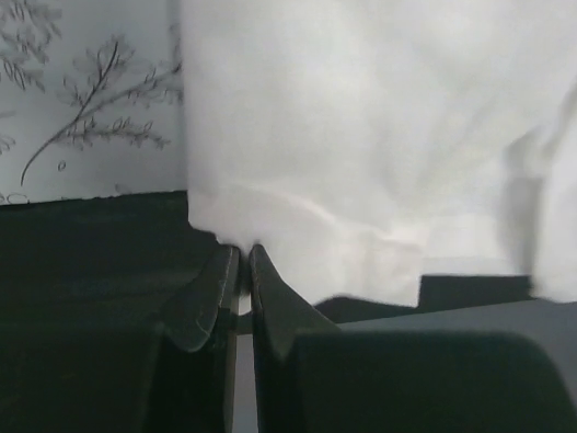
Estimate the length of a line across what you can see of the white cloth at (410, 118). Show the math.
True span ≈ 11.7 cm
Opposite edges: (186, 118), (556, 118)
Span in pixels = 556 - 186 = 370 px
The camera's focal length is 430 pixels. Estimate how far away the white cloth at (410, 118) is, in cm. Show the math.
Distance from the camera = focal length × true span / span in pixels = 430 × 11.7 / 370 = 13.6 cm
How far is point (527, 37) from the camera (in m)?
0.117
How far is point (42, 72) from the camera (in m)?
0.115
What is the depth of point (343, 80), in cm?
12.4
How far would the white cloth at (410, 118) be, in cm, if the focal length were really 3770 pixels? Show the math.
Distance from the camera = focal length × true span / span in pixels = 3770 × 11.7 / 370 = 119.2 cm
